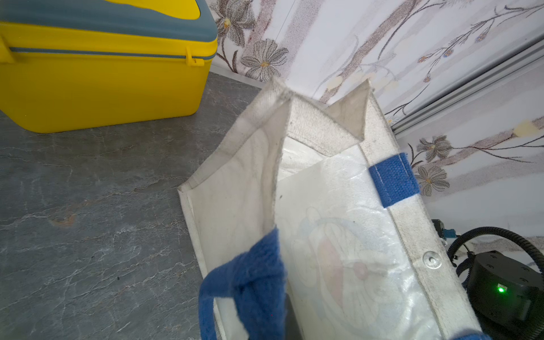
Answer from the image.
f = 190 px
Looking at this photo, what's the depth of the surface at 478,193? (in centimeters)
Approximately 55cm.

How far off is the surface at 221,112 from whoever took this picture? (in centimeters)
Approximately 33cm.

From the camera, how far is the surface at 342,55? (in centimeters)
Approximately 44cm.

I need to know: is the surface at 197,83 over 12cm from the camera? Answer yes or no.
Yes.

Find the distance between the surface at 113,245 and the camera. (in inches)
Approximately 9in.

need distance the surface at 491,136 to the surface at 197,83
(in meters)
Approximately 0.76m.

